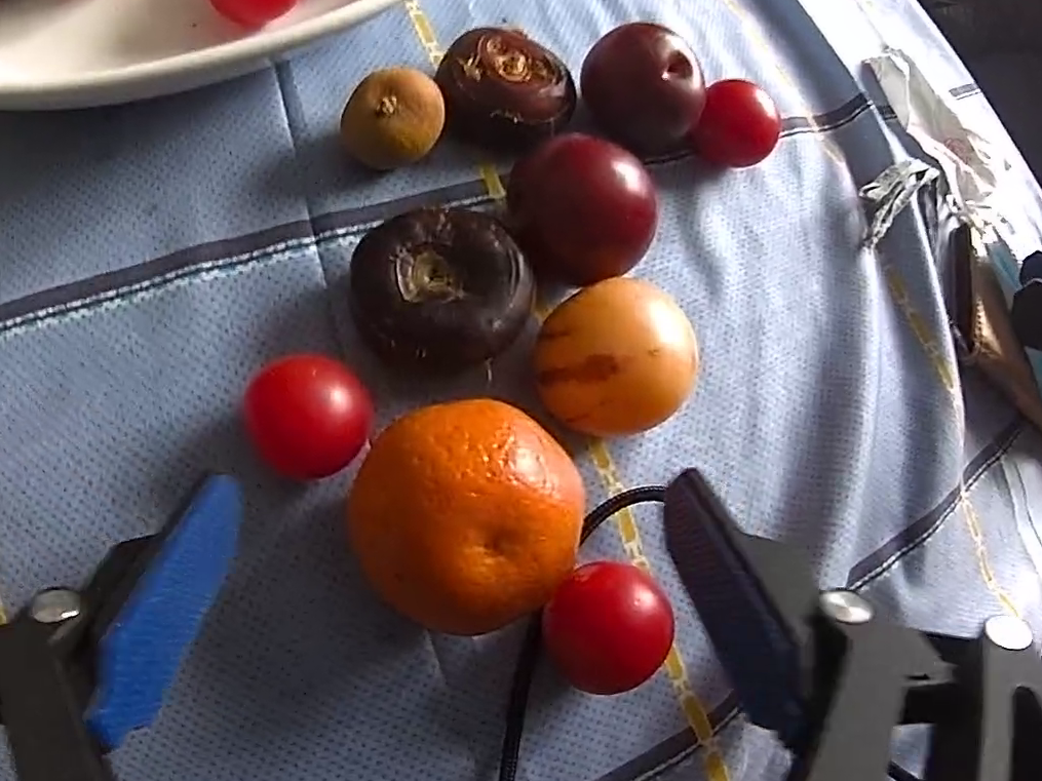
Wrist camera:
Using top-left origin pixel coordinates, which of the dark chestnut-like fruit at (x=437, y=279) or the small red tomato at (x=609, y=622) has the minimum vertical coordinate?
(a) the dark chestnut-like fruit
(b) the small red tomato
a
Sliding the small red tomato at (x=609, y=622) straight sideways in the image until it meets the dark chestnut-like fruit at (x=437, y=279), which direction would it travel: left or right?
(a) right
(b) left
b
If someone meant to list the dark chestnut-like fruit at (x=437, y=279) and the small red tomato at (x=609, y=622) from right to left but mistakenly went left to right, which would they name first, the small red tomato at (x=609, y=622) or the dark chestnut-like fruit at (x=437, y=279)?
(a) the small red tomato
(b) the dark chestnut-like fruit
b
